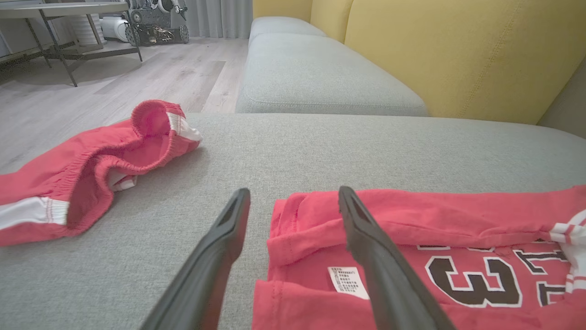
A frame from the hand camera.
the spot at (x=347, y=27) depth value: 140.7 cm
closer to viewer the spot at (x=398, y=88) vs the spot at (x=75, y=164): the spot at (x=75, y=164)
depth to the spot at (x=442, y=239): 18.4 cm
